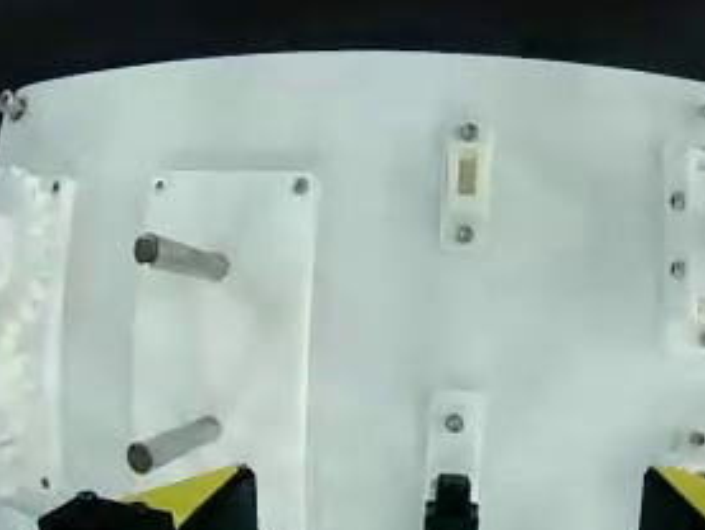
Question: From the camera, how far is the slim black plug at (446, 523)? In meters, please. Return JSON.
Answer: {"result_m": 0.117}

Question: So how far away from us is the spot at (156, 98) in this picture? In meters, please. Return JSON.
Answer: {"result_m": 0.183}

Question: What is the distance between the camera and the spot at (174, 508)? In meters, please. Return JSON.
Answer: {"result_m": 0.085}

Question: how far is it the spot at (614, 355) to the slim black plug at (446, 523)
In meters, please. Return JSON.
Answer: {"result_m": 0.072}

